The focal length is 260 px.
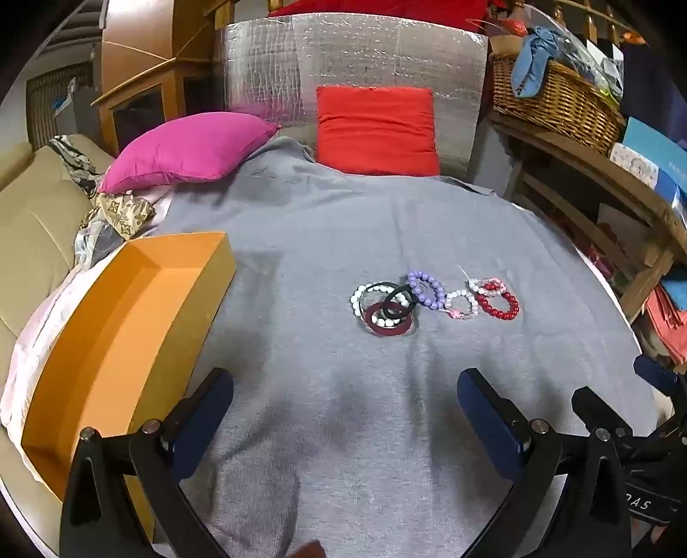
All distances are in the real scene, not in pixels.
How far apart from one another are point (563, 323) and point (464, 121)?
85.7 cm

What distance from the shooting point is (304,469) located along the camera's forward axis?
179 mm

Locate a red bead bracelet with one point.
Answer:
(500, 306)

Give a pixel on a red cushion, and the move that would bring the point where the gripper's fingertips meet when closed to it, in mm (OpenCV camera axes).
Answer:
(378, 129), offset (115, -563, 587)

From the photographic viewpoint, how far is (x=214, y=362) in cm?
24.7

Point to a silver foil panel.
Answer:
[352,60]

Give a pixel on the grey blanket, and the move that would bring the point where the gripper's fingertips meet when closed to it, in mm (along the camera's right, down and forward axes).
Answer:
(326, 241), offset (-24, -118, 271)

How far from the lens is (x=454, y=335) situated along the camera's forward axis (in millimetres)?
271

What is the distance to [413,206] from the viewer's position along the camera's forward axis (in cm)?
50.5

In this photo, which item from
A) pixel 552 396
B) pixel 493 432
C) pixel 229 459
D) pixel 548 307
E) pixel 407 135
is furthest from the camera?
pixel 407 135

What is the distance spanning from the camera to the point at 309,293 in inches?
12.61

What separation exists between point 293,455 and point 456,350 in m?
0.19

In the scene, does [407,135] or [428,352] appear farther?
[407,135]

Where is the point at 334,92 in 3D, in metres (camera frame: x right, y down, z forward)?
(-0.029, -0.698, 0.711)

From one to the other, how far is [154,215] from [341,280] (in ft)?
1.76

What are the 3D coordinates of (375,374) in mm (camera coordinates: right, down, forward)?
(31, 75, 241)

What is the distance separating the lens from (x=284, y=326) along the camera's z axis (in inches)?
11.22

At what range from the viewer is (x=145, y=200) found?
48.3cm

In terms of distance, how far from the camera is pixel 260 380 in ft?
0.77

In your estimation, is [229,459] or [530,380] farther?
[530,380]

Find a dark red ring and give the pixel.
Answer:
[390,332]

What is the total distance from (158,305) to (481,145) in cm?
118.8

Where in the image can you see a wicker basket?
(554, 99)
